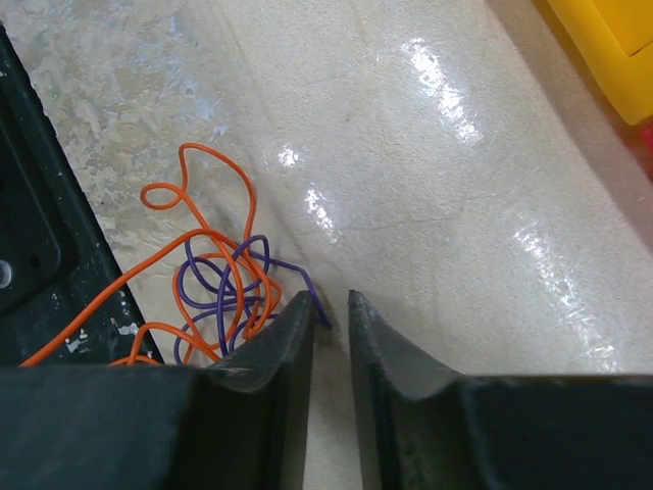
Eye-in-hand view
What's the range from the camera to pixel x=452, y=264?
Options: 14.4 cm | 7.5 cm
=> 14.4 cm
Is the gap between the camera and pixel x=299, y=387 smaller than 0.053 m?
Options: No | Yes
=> No
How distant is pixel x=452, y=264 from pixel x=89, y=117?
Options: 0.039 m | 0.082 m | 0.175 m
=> 0.175 m
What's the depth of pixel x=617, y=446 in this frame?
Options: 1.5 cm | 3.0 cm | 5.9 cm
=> 3.0 cm
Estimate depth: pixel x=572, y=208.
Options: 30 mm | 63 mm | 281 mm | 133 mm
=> 133 mm
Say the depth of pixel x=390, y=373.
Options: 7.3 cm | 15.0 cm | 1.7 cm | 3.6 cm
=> 7.3 cm
